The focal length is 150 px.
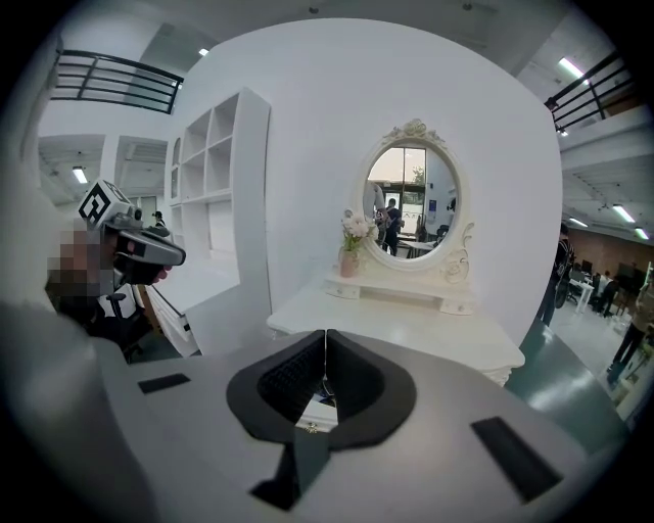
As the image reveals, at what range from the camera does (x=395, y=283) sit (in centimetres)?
68.0

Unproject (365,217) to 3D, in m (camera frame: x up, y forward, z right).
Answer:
(0.187, 0.669, 0.170)

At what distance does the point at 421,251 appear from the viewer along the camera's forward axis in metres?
0.687

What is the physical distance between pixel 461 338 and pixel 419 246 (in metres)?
0.439

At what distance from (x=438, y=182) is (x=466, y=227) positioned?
239mm

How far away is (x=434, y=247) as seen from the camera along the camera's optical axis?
66.1cm

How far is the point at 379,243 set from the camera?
0.739 metres

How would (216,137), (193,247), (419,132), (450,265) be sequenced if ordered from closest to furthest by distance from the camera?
(419,132) < (450,265) < (216,137) < (193,247)

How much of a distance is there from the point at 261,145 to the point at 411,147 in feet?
2.708

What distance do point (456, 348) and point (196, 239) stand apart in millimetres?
1777

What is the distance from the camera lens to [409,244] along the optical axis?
2.289ft

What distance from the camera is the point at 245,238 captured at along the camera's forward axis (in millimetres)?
816

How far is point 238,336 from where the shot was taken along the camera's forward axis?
83.6 centimetres

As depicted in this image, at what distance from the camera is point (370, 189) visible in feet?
2.249

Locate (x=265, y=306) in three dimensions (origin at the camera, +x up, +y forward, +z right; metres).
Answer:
(-0.351, 1.063, -0.452)

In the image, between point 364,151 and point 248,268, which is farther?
point 248,268

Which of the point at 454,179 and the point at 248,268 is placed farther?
the point at 248,268

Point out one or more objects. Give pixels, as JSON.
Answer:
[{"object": "oval mirror", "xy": [411, 194]}]
